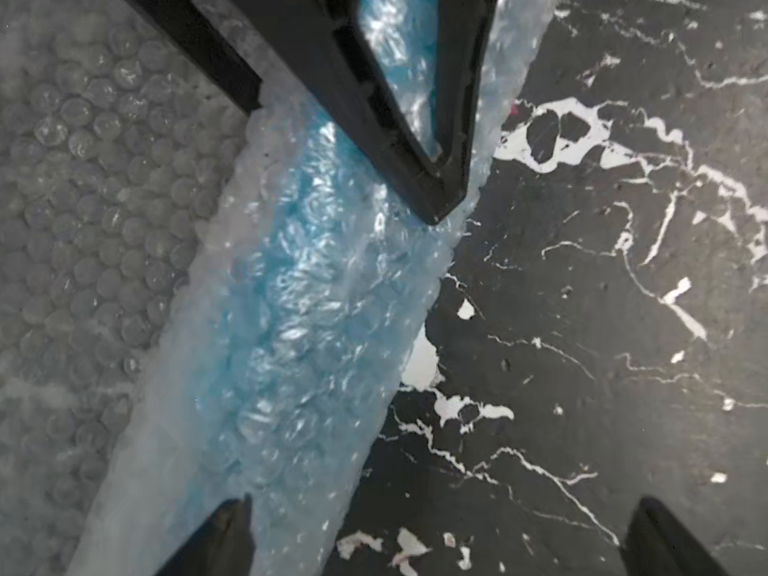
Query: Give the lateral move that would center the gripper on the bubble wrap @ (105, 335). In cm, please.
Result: 11.9 cm to the left
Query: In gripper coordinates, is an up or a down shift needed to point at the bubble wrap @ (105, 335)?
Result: Down
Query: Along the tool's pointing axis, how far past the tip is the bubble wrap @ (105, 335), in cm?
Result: Approx. 8.9 cm
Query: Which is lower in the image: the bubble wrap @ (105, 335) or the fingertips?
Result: The fingertips
